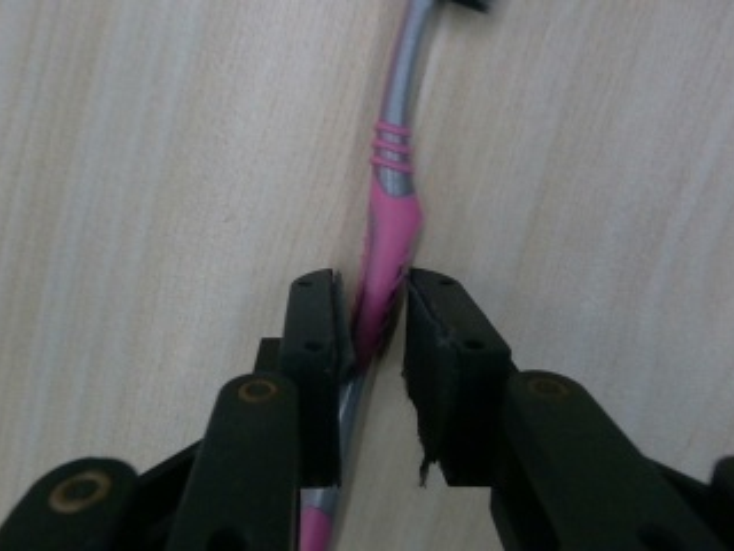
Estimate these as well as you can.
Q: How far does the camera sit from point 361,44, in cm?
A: around 10.6 centimetres
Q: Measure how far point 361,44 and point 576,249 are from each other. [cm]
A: around 6.4 centimetres
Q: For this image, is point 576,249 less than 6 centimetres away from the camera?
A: no
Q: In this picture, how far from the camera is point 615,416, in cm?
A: around 11.6 centimetres
